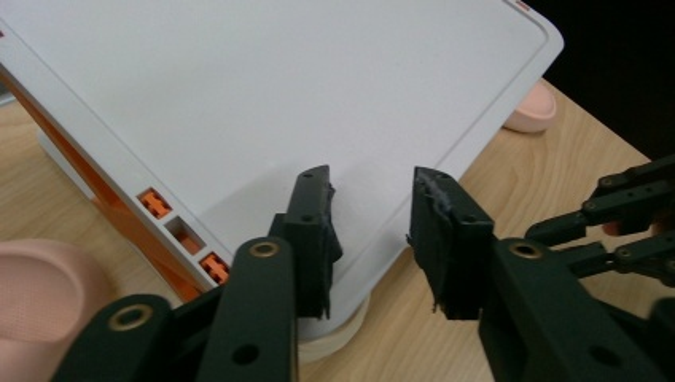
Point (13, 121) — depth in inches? About 10.8 inches
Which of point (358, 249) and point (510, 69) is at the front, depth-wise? Point (358, 249)
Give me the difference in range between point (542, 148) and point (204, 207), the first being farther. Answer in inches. About 12.5 inches
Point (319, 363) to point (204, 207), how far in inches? About 7.3 inches
